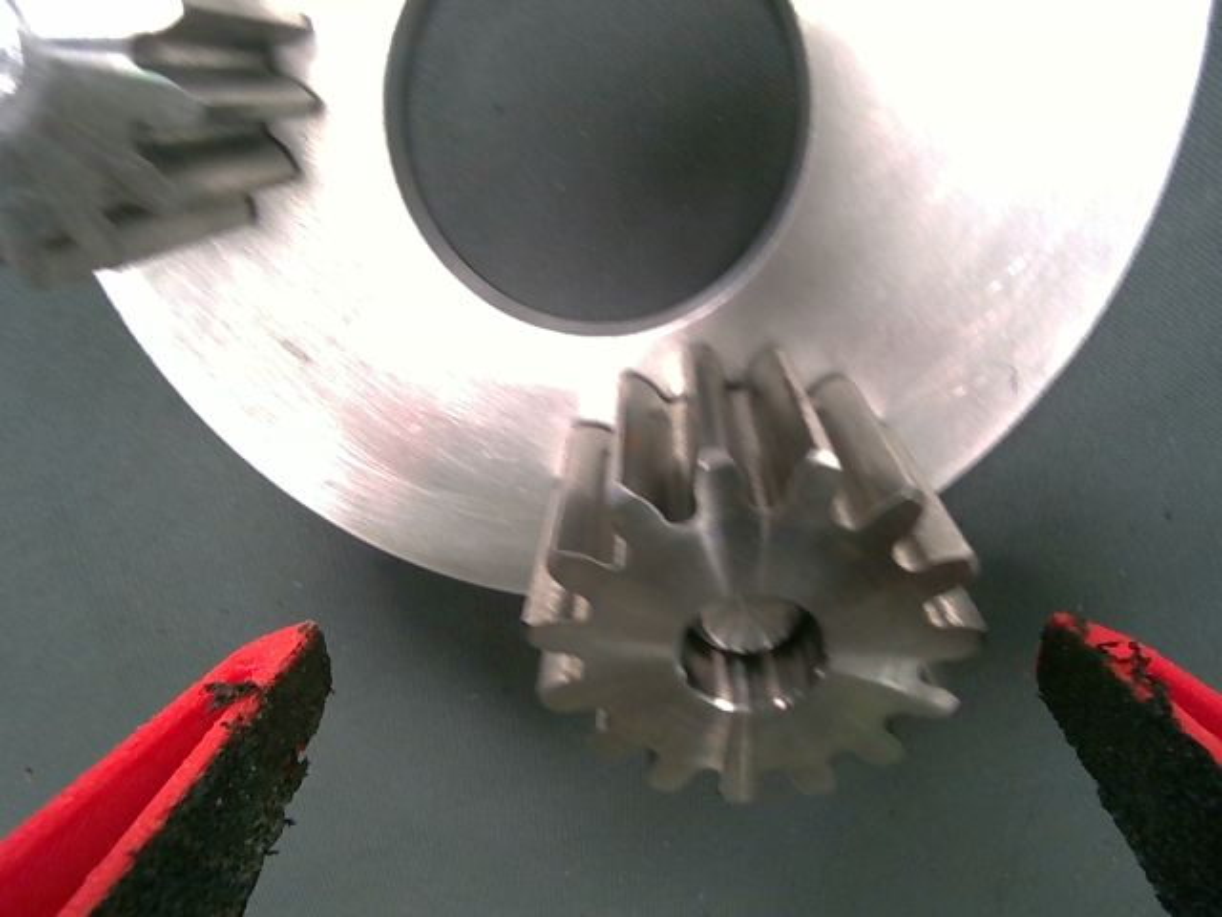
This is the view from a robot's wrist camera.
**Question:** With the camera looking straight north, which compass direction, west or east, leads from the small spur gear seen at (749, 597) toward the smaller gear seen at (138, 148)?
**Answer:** west

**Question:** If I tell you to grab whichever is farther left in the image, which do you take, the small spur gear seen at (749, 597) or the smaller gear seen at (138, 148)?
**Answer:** the smaller gear

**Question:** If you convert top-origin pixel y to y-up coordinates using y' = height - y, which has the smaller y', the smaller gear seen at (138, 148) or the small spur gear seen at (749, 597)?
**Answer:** the small spur gear

